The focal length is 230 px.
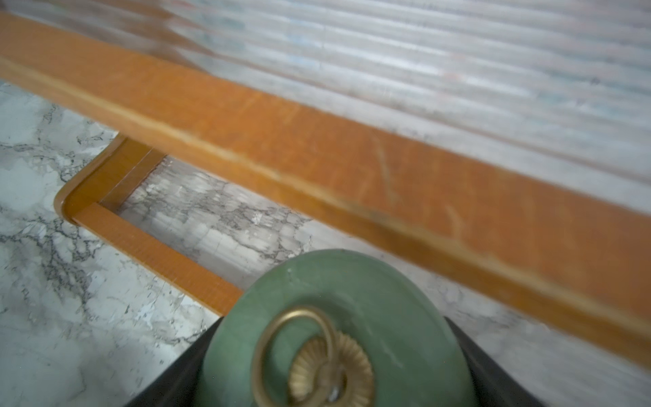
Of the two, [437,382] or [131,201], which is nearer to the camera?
[437,382]

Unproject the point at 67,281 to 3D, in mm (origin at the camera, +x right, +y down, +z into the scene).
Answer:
(-223, 64, 195)

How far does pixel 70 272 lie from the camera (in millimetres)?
198

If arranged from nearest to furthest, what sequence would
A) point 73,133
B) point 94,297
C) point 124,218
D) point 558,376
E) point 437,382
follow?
point 437,382
point 558,376
point 94,297
point 124,218
point 73,133

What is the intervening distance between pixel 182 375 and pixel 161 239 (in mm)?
167

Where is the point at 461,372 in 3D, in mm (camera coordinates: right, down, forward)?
(39, 46, 65)

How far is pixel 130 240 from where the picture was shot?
7.23 inches

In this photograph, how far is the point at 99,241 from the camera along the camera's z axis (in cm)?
21.0

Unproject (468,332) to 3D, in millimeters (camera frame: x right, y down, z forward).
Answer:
(101, 87, 164)

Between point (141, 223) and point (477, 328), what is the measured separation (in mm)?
291

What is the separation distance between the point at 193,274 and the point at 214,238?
37 millimetres

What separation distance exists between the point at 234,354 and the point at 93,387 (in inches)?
7.36

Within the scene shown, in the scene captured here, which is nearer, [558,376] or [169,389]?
[169,389]

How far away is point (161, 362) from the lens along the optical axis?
0.165 meters

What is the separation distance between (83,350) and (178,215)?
110mm

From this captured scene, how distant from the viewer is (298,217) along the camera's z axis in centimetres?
20.9

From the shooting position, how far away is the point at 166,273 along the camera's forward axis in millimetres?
169

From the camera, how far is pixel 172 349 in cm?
16.9

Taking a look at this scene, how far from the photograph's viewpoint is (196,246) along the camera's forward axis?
0.653 ft

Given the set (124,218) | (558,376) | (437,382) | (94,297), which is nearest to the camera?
(437,382)

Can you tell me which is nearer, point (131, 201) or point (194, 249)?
point (194, 249)

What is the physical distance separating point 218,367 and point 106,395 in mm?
172

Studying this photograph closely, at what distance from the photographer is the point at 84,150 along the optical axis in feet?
0.861
